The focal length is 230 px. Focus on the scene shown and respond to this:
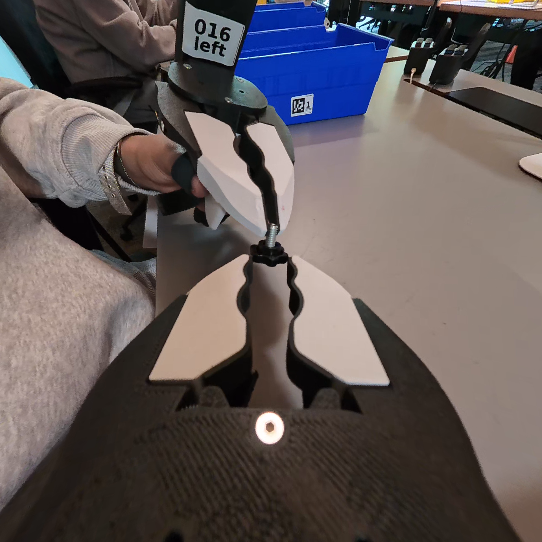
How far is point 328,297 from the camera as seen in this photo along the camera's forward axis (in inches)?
3.79

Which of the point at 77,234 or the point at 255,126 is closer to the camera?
the point at 255,126

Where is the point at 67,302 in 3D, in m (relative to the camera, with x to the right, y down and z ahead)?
(-0.170, 0.026, 0.190)

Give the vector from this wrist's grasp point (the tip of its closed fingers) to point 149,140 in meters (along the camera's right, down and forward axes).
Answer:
(-0.112, -0.114, 0.065)

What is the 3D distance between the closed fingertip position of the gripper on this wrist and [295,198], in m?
0.175

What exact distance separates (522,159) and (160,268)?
1.615ft

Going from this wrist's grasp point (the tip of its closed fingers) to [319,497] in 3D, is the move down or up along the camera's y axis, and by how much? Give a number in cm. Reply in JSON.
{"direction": "down", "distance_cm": 4.8}

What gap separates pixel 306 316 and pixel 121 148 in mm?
262

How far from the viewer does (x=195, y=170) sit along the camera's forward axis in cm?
13.7

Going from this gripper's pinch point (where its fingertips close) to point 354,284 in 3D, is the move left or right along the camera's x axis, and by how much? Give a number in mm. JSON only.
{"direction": "right", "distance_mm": 78}

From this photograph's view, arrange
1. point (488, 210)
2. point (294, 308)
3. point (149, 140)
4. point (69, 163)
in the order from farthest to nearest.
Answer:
1. point (488, 210)
2. point (69, 163)
3. point (149, 140)
4. point (294, 308)

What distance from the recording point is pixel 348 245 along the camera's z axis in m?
0.241

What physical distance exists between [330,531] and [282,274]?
18.8 cm

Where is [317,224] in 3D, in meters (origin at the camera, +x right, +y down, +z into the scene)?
(0.053, -0.053, 0.262)

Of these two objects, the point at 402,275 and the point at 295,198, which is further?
the point at 295,198

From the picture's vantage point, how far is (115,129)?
0.763 feet

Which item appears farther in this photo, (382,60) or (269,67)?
(382,60)

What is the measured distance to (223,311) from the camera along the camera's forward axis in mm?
87

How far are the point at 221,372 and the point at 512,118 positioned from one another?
63.0 cm

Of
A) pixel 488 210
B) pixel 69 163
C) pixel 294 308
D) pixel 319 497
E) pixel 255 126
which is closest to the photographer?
pixel 319 497

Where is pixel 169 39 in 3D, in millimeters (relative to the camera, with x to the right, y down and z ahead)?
(-332, -758, 745)

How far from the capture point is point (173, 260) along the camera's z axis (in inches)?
9.42

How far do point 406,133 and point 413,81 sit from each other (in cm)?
30.7

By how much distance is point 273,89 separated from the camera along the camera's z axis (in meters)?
0.370

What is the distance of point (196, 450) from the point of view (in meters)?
0.047

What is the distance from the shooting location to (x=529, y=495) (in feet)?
0.405

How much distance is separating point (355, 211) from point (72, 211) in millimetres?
371
